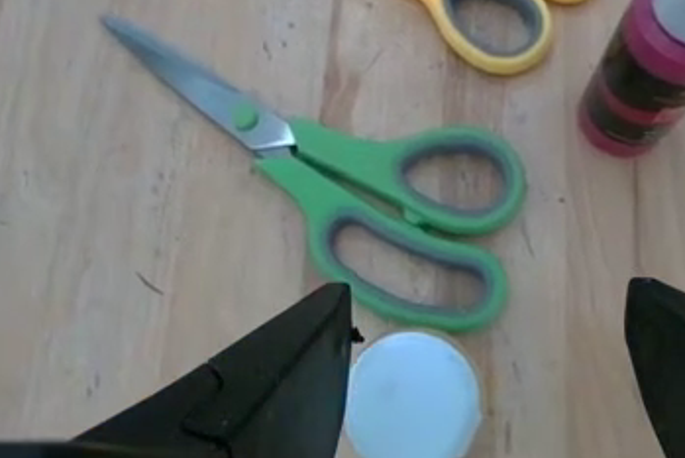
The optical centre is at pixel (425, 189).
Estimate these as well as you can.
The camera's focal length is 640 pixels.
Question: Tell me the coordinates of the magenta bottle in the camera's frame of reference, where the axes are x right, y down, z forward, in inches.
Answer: (2.6, -1.6, 6.3)

